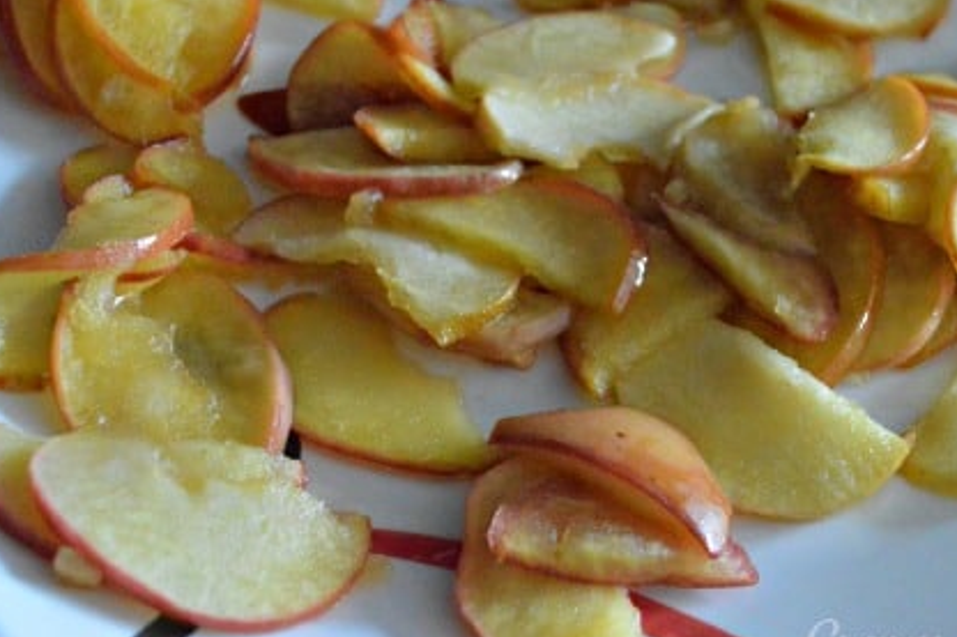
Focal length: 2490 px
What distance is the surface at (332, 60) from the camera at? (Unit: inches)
21.4 inches.
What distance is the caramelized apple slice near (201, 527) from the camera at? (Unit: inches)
17.8 inches.
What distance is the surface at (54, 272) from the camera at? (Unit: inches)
19.0 inches.
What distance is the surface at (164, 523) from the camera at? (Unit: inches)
17.8 inches.
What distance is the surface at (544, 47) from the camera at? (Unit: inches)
21.8 inches.
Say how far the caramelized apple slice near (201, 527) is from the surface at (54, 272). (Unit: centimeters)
6.3 centimeters.
